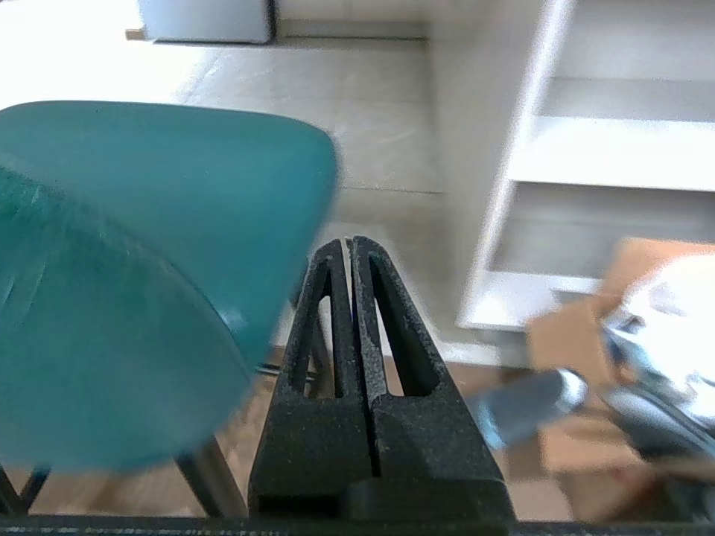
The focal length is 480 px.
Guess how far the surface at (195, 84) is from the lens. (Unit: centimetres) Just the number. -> 207.6
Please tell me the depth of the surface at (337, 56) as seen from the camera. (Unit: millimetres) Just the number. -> 2266
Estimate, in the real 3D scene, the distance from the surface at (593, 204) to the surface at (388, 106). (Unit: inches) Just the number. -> 38.4
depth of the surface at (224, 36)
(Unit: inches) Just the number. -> 90.4
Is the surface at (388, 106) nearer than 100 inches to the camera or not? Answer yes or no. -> Yes.
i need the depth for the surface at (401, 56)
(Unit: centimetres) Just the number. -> 225.5
